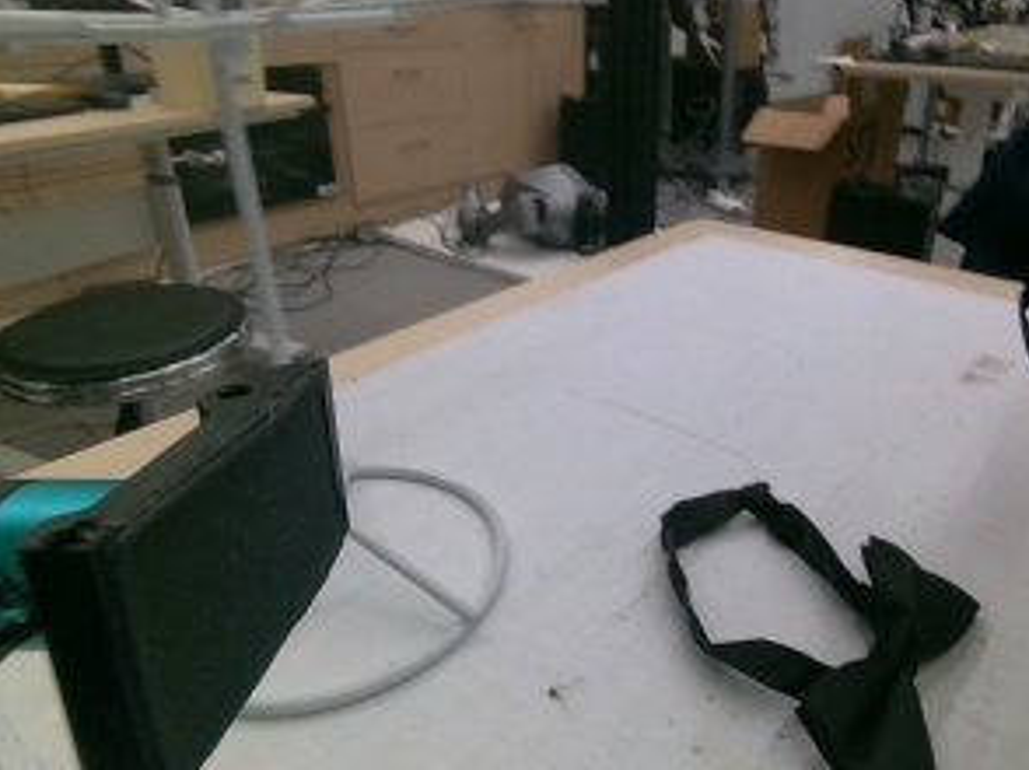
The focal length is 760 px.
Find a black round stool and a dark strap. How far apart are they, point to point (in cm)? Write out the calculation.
Black round stool: pixel (124, 341), depth: about 101.0 cm
Dark strap: pixel (859, 715), depth: about 22.5 cm
Gap in the image plane: about 75.2 cm
Depth gap = 101.0 - 22.5 = 78.5 cm
Distance = sqrt(gap in the image plane^2 + depth gap^2) = sqrt(75.2^2 + 78.5^2) = 108.7 cm
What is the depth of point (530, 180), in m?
2.58
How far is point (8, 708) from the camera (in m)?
0.24
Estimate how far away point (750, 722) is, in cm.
24.3
